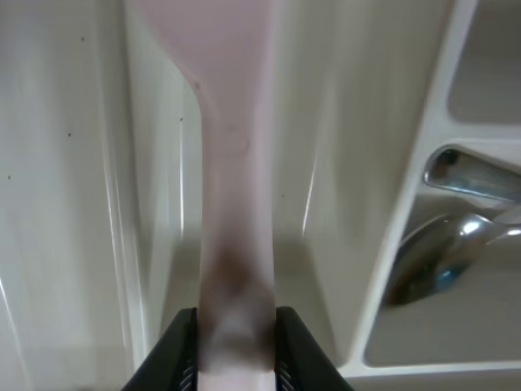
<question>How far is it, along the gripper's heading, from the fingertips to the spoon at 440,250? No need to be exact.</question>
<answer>roughly 3 in</answer>
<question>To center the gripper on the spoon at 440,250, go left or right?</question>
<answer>right</answer>
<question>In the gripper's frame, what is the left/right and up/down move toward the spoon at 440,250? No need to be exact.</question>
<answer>right: 4 in / down: 1 in</answer>
